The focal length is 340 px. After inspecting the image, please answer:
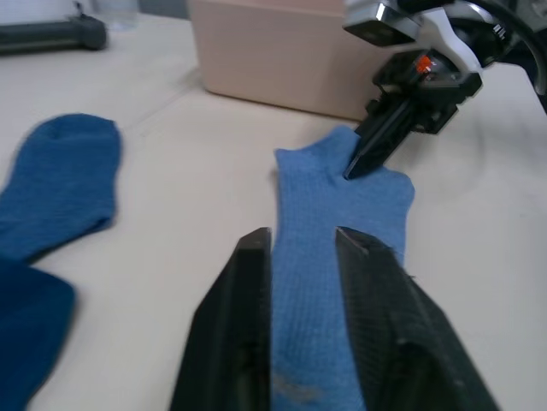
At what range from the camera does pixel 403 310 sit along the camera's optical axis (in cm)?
6.1

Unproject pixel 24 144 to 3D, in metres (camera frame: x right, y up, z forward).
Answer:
(-0.191, 0.046, 0.255)

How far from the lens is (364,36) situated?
233mm

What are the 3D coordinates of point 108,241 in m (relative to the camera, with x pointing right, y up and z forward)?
(-0.096, -0.022, 0.195)

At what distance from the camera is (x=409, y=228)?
21.0 cm

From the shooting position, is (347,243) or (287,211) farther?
(287,211)

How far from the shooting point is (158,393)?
135mm

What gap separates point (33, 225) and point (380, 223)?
0.210 m

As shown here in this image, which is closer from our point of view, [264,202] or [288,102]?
[264,202]

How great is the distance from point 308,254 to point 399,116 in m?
0.126

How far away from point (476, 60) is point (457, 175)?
0.085m

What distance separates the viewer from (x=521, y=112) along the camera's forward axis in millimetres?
377

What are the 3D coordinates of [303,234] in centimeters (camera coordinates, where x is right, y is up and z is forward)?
(1.9, -1.8, 20.2)

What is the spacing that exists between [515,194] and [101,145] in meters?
0.325

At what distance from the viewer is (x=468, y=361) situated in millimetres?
56

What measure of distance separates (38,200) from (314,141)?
0.692ft

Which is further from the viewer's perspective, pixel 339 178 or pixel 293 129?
pixel 293 129

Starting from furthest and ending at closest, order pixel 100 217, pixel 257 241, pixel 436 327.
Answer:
pixel 100 217 → pixel 257 241 → pixel 436 327

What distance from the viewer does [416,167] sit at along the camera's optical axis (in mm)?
268

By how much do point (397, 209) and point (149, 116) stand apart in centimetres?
24.7

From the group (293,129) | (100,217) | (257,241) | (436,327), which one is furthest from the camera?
(293,129)

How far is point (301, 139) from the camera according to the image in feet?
0.984

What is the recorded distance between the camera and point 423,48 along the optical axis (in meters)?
0.232
